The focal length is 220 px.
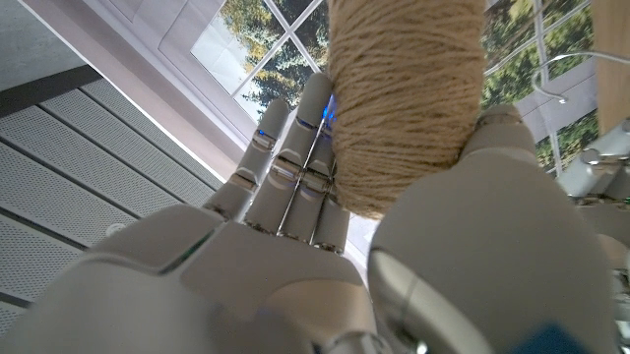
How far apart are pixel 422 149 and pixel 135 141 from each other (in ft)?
4.971

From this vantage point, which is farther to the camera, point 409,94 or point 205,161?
point 205,161

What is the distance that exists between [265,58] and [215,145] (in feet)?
0.873

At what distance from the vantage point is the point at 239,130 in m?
0.590

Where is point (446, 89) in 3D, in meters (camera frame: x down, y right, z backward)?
(-0.033, 0.048, -0.082)

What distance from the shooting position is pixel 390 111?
86 mm

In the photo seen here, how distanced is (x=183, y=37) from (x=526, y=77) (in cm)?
77.2

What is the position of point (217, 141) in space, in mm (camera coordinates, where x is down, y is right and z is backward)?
(-112, -284, -610)

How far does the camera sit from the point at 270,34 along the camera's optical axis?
465 millimetres

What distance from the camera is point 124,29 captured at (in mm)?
472

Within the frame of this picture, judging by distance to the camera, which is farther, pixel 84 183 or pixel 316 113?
pixel 84 183

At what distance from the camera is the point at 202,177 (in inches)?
55.75

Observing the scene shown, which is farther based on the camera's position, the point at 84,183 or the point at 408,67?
the point at 84,183

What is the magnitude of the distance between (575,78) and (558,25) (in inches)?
5.65

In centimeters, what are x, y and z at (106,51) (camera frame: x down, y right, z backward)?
(-27.9, -48.1, -49.7)

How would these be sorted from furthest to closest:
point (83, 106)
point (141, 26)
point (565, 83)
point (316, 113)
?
point (83, 106) → point (565, 83) → point (141, 26) → point (316, 113)

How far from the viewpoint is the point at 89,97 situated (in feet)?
3.592

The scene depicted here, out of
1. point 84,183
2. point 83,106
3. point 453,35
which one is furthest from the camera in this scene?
point 83,106

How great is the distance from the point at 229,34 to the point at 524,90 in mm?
686

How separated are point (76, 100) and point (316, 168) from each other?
5.027ft

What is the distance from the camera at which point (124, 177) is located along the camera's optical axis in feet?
3.491

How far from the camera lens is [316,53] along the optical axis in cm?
48.1

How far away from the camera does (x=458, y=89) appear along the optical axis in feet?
0.273
